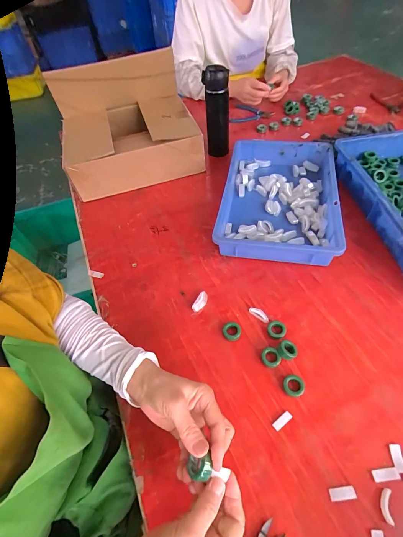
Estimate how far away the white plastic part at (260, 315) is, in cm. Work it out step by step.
Edges: (249, 307), (268, 321)
True size ≈ 4.2 cm
Size in pixels = √((268 − 249)² + (321 − 307)²) = 24 px
Focal length ≈ 280 px
Depth = focal length × true size ÷ size in pixels = 280 × 4.2 ÷ 24 = 49.0 cm
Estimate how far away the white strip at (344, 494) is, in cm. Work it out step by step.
Edges: (329, 496), (355, 492)
True size ≈ 3.3 cm
Size in pixels = √((355 − 329)² + (496 − 492)²) = 26 px
Depth = focal length × true size ÷ size in pixels = 280 × 3.3 ÷ 26 = 35.5 cm
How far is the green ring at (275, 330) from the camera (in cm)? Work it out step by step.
Edges: (266, 330), (286, 330)
True size ≈ 3.4 cm
Size in pixels = 286 − 266 = 20 px
Depth = focal length × true size ÷ size in pixels = 280 × 3.4 ÷ 20 = 47.6 cm
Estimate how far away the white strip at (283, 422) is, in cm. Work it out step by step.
Edges: (274, 429), (290, 413)
True size ≈ 3.3 cm
Size in pixels = √((290 − 274)² + (429 − 413)²) = 23 px
Depth = focal length × true size ÷ size in pixels = 280 × 3.3 ÷ 23 = 40.2 cm
